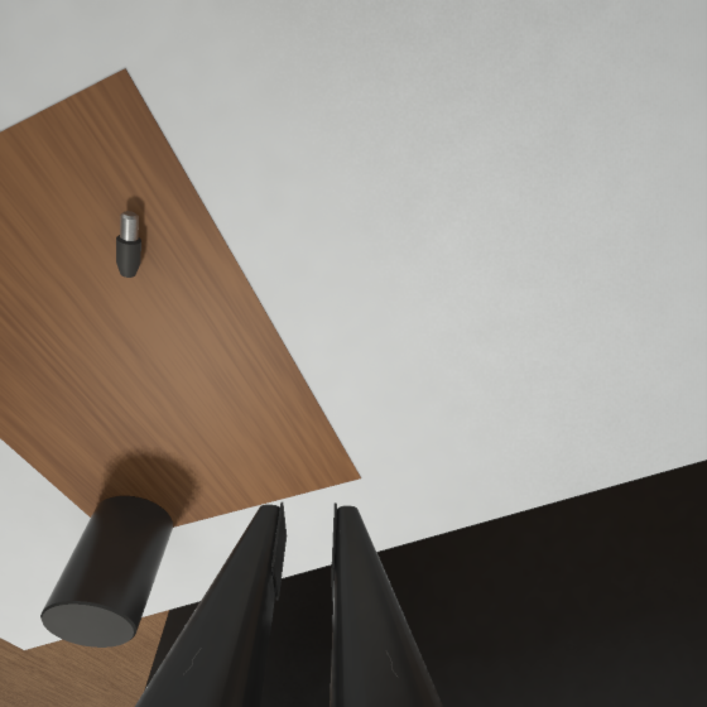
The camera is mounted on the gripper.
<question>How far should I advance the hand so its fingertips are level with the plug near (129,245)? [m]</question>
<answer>0.150 meters</answer>
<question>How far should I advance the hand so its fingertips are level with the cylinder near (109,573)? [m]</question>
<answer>0.094 meters</answer>
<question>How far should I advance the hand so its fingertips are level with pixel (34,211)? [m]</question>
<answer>0.162 meters</answer>
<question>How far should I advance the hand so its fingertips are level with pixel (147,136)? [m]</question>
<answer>0.163 meters</answer>
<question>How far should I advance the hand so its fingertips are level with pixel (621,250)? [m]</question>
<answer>0.163 meters</answer>
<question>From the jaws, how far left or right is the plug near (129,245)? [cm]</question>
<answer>10.2 centimeters left</answer>
